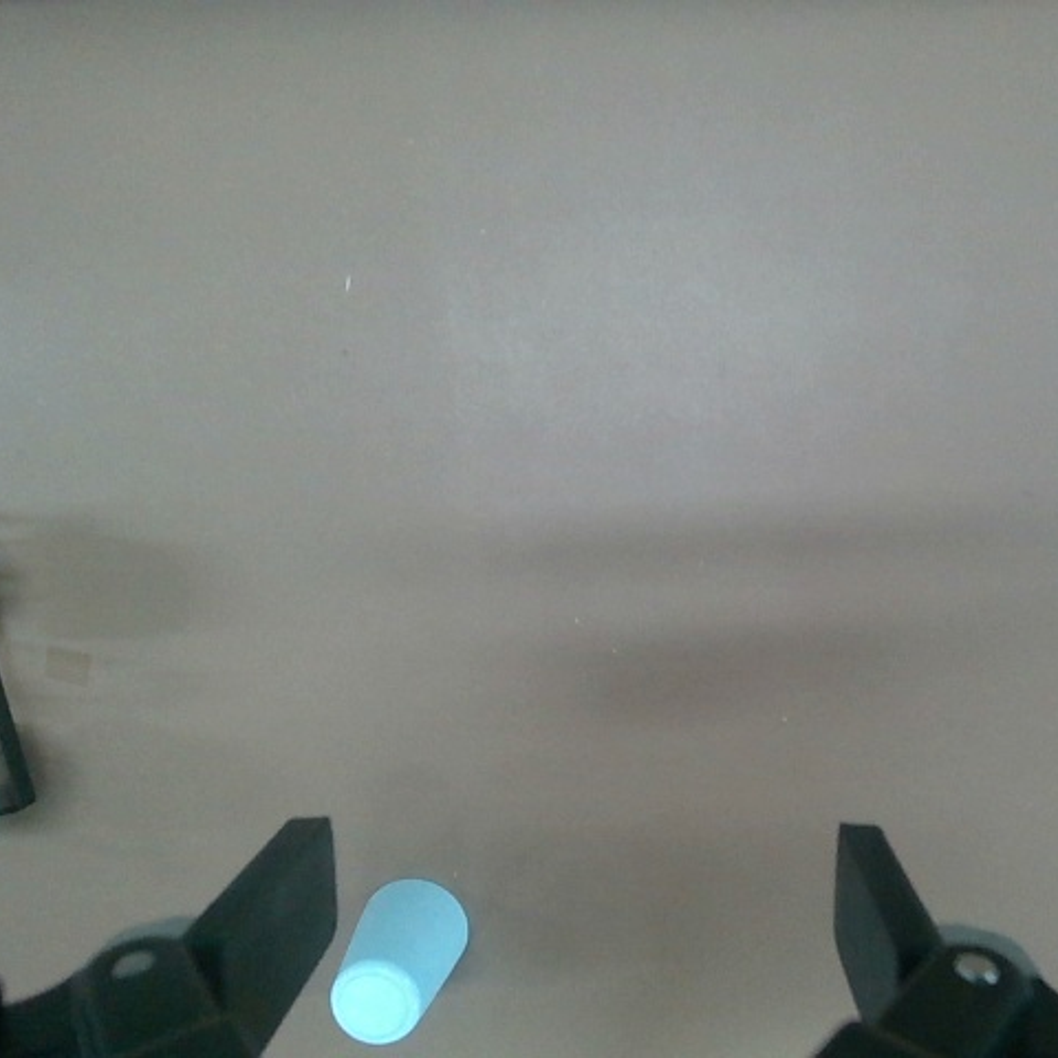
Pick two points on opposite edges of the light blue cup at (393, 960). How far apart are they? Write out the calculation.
Real span ≈ 6.4 cm
Opposite edges: (351, 940), (440, 984)
Span in pixels = √((440 - 351)² + (984 - 940)²) = 99 px
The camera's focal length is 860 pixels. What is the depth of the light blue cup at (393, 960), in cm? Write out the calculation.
Depth = focal length · real span / span in pixels = 860 · 6.4 / 99 = 55.6 cm
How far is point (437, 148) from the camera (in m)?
0.531
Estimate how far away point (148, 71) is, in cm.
52.9
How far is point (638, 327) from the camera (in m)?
0.542
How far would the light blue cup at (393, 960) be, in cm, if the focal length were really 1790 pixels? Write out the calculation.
Depth = focal length · real span / span in pixels = 1790 · 6.4 / 99 = 115.7 cm
